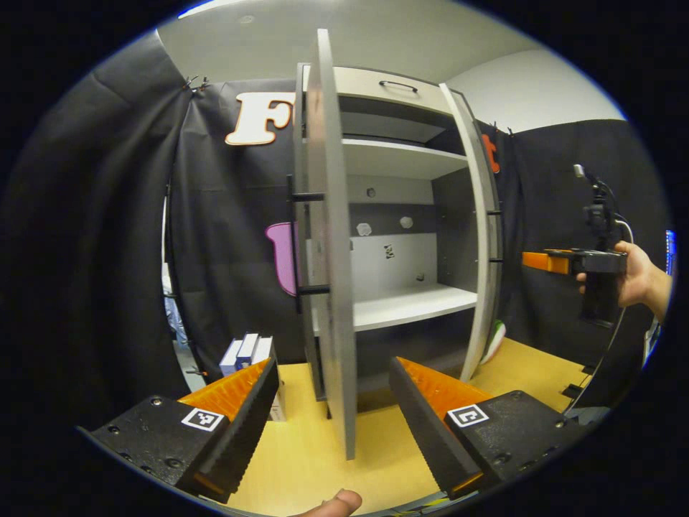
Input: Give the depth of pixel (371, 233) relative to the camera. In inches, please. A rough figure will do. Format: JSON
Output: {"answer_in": 29}
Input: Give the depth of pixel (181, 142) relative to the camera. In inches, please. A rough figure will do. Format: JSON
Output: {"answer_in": 22}
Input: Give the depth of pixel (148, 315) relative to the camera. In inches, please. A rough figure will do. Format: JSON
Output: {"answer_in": 19}
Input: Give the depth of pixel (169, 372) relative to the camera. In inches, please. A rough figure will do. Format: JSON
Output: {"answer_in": 20}
